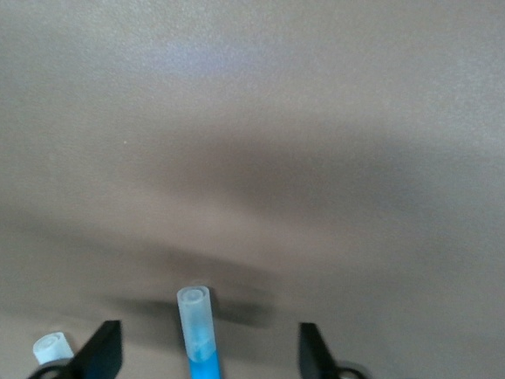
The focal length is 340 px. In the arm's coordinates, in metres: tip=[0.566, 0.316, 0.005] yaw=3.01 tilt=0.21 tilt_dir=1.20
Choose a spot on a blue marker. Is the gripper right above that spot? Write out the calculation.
Blue marker: at (201, 354)
Where the gripper would land: (214, 330)
Gap right in the image: about -0.006 m
Gap up in the image: about -0.013 m
Image right, in the arm's axes = (cos(yaw), sin(yaw)) = (cos(3.01), sin(3.01)) = (-0.991, 0.131)
Image up, in the arm's axes = (-sin(yaw), cos(yaw)) = (-0.131, -0.991)
Move = gap right * image right + gap up * image up = -0.006 * (-0.991, 0.131) + (-0.013) * (-0.131, -0.991) = (0.008, 0.012) m
New position = tip + move = (0.566, 0.316) + (0.008, 0.012) = (0.574, 0.328) m
Length of the move = sqrt(0.008^2 + 0.012^2) = 0.014 m
Lined up (within 0.02 m)? 0.014 < 0.02, so yes
